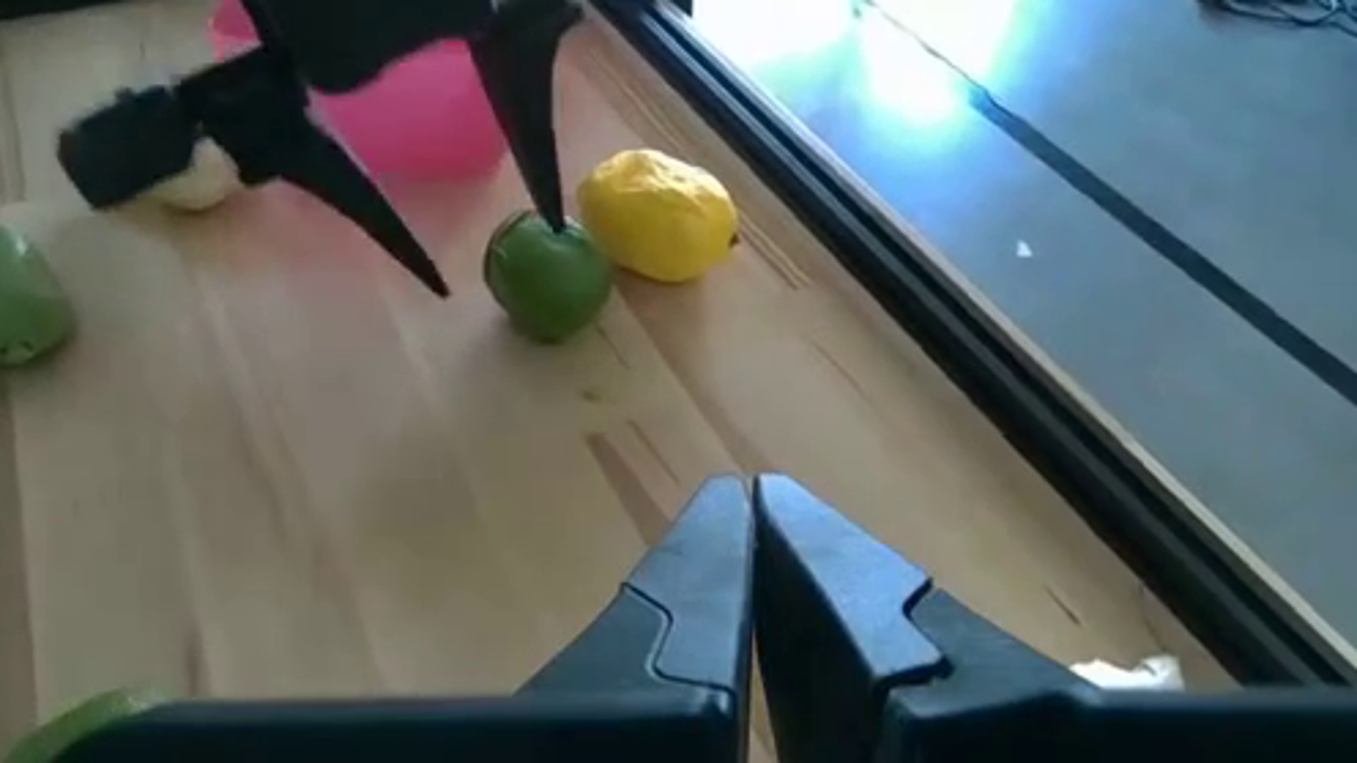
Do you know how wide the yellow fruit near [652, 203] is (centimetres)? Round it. Around 6 cm across.
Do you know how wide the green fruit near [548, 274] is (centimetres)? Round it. Around 4 cm across.
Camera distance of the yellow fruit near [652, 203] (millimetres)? That's 346 mm.
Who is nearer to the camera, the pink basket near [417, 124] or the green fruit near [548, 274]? The green fruit is closer.
